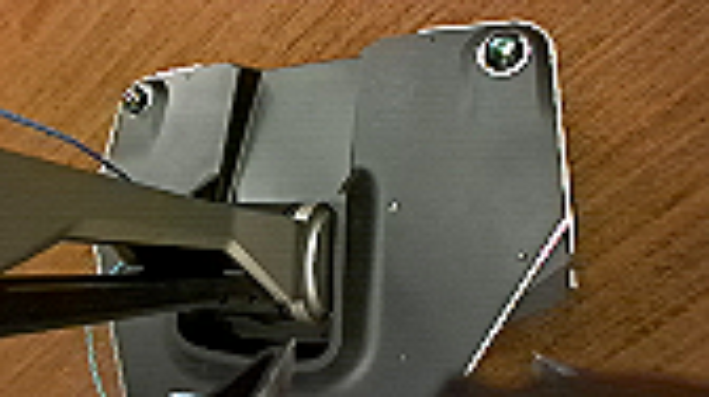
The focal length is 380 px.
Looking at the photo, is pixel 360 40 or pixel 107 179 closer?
pixel 107 179

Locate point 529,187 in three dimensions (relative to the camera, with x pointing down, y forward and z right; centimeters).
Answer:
(-1.1, 39.3, 18.2)

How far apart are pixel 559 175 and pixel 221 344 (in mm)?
421

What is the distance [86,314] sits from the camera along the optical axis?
21.4 cm

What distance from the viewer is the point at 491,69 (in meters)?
0.43

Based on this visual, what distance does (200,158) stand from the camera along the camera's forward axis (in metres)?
0.54

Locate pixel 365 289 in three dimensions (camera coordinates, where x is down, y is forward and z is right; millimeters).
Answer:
(97, 405, 12)

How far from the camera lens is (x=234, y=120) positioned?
21.62 inches

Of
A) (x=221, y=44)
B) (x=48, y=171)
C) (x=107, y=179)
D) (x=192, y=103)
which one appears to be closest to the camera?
(x=48, y=171)

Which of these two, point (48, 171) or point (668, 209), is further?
point (668, 209)

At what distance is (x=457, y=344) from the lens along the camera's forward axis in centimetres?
37.1

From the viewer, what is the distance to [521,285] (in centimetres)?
36.9

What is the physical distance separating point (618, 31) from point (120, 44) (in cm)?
109.3

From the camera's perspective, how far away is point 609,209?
0.60m

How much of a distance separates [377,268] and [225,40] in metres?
0.73

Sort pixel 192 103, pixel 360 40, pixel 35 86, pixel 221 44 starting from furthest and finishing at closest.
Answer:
pixel 35 86
pixel 221 44
pixel 360 40
pixel 192 103

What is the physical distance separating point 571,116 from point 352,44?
43.6 centimetres

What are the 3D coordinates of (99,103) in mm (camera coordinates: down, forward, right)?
(-244, 975, -652)

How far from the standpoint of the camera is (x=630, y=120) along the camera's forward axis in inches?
23.88

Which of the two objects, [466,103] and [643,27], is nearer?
[466,103]

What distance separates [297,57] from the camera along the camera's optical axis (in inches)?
32.35

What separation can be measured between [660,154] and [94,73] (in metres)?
1.24

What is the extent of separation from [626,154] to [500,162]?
13.36 inches
